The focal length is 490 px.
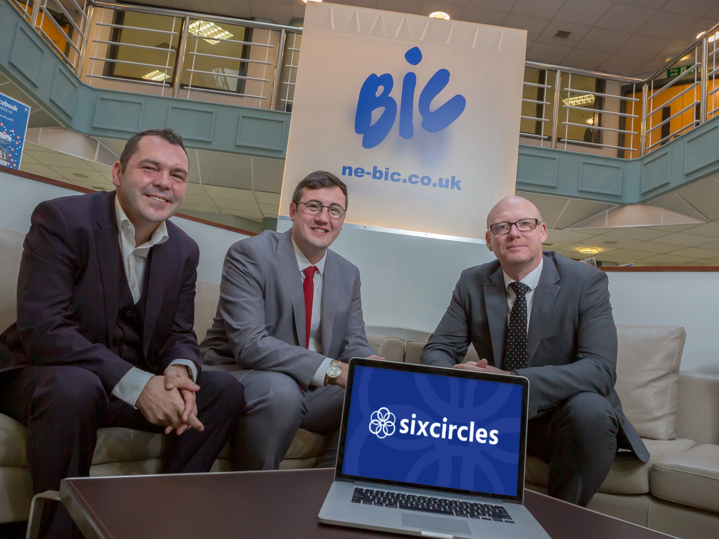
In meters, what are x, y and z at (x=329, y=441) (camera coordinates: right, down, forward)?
(-0.10, 0.54, 1.53)

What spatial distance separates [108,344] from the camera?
1331mm

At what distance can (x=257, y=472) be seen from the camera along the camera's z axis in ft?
2.90

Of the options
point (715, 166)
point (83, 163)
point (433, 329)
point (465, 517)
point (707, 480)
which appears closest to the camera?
point (465, 517)

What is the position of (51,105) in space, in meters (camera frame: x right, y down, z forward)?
(-3.24, -1.72, 5.18)

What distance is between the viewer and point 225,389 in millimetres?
1313

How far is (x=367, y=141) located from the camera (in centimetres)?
275

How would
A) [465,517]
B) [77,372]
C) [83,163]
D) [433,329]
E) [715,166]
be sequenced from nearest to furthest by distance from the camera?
[465,517], [77,372], [433,329], [715,166], [83,163]

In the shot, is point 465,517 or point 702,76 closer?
point 465,517

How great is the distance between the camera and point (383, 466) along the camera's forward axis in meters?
0.88

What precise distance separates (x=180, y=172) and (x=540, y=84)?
7060 mm

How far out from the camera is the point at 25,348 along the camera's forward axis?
1.21 metres

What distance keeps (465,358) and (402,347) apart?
28cm

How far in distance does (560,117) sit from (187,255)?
7.86 meters

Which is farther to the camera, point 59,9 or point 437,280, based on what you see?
point 59,9

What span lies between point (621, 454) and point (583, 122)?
7.55 meters

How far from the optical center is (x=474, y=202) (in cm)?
275

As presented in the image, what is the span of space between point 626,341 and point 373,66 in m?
1.95

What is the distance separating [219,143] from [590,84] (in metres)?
6.43

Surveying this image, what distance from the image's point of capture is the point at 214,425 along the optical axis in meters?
1.29

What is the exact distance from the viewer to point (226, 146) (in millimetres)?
5776

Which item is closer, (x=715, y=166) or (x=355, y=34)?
(x=355, y=34)

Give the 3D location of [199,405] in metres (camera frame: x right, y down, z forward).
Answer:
(-0.42, 0.36, 1.30)
